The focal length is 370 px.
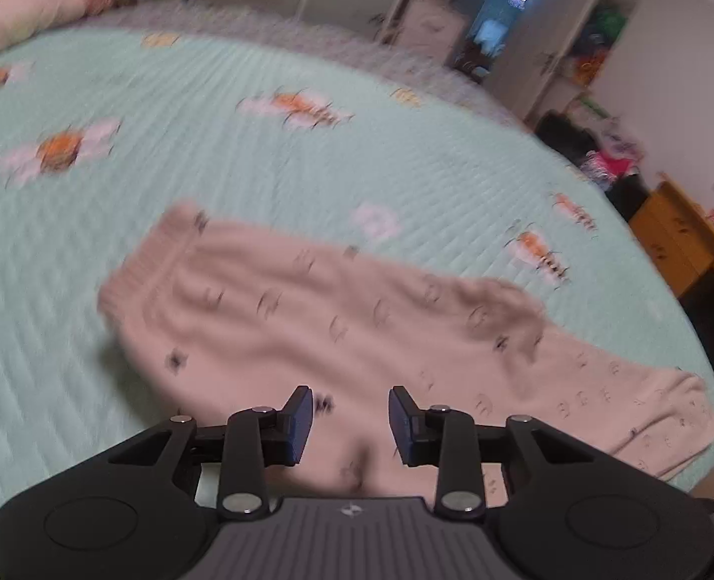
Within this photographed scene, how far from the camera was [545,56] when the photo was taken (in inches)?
84.59

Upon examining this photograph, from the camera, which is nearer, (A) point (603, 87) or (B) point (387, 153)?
(B) point (387, 153)

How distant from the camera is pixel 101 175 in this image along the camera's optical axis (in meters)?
0.27

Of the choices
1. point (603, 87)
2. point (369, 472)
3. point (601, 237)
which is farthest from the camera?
point (603, 87)

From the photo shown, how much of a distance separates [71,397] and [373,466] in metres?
0.17

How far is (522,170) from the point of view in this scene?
823 millimetres

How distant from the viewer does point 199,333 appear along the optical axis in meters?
0.18

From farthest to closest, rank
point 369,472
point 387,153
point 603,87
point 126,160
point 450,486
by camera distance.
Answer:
point 603,87 > point 387,153 > point 126,160 > point 369,472 > point 450,486

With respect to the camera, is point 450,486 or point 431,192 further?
point 431,192

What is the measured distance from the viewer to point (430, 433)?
97 millimetres

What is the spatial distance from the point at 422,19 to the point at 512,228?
2.16 metres

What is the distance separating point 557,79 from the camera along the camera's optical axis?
2.16 m

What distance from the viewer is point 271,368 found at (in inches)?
7.45

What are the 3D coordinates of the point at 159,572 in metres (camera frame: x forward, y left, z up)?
(0.036, 0.028, -0.040)

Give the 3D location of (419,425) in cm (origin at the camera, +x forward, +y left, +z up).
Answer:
(10.0, -1.8, -3.8)

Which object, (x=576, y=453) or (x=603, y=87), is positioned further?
(x=603, y=87)

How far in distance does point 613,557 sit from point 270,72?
807 millimetres

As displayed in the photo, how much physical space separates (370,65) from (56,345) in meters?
1.20

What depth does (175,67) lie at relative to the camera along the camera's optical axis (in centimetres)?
52.2

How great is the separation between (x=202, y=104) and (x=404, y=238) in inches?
13.29

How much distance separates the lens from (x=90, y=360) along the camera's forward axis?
0.551 ft

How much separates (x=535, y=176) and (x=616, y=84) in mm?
1914

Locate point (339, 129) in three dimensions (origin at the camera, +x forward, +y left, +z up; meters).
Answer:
(0.527, 0.026, 0.243)
